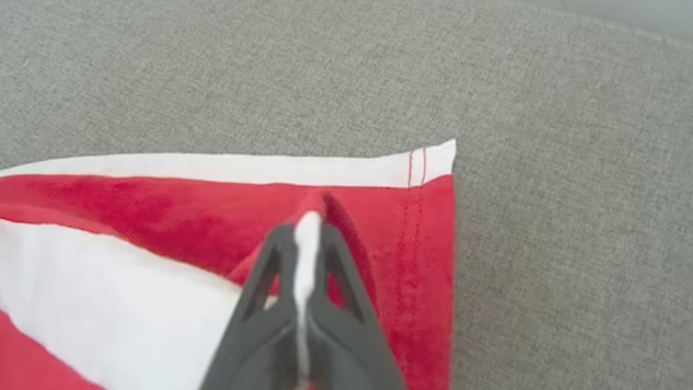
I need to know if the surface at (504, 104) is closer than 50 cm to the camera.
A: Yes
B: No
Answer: A
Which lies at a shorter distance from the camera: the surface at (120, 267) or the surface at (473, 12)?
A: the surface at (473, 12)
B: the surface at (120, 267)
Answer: B
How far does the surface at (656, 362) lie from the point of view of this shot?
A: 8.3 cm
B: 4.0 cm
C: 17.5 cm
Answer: C
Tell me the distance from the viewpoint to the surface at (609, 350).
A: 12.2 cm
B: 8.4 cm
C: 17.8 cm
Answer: C
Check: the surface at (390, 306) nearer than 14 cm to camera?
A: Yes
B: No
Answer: B
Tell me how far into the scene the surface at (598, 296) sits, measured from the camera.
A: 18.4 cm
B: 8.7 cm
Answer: A
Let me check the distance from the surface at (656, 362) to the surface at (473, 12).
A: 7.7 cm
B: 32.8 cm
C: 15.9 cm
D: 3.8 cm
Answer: C
